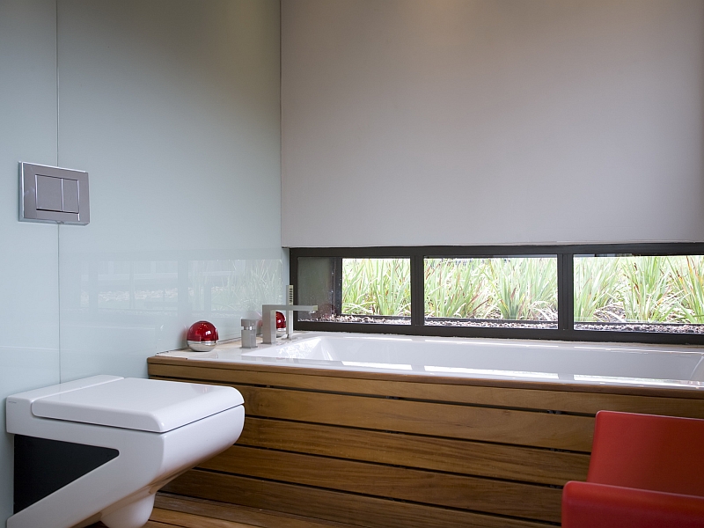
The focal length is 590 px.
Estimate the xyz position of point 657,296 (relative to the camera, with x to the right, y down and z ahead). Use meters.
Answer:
(1.46, 0.15, 2.84)

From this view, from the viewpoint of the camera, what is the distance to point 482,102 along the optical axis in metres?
3.05

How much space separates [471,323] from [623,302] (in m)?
0.75

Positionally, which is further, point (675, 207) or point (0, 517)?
point (675, 207)

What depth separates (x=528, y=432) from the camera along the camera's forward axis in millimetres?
1931

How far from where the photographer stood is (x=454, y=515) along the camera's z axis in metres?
2.02

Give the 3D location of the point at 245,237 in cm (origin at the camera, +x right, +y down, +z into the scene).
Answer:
(-57, -14, 317)

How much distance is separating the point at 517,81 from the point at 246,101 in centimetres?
141

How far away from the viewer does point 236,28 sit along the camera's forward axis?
3.13 meters

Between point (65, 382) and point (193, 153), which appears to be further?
point (193, 153)

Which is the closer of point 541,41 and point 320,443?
point 320,443

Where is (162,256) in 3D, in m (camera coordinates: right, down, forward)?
(-0.83, -0.03, 2.59)

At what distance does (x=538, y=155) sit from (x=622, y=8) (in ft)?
2.50

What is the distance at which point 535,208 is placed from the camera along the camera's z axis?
2.95m

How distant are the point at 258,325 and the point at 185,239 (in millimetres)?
610

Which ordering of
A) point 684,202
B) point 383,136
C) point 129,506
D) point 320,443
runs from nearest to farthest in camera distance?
point 129,506 < point 320,443 < point 684,202 < point 383,136

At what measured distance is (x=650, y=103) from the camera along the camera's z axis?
2.74m

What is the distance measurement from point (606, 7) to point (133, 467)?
279cm

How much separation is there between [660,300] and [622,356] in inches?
17.6

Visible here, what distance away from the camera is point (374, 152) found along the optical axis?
3289mm

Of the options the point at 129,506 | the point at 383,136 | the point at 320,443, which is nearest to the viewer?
the point at 129,506

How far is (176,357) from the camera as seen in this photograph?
98.0 inches

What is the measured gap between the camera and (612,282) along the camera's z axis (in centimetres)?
290
